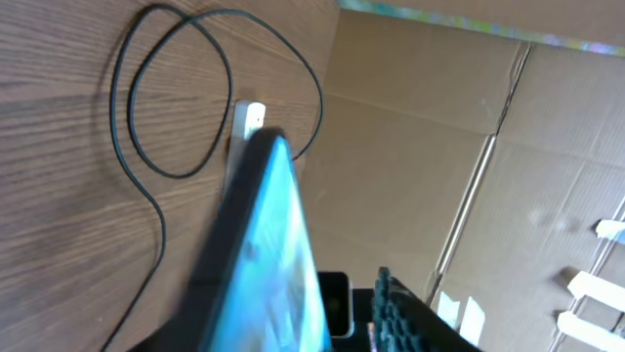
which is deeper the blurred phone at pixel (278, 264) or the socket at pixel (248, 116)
The socket is more distant.
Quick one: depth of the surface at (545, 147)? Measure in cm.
That's 71.6 cm.
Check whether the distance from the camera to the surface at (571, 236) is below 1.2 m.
Yes.
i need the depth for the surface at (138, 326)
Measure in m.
About 0.428 m from the camera.
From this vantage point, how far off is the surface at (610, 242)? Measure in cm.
It's 70.9 cm away.
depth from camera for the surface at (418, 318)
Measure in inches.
2.7 in.
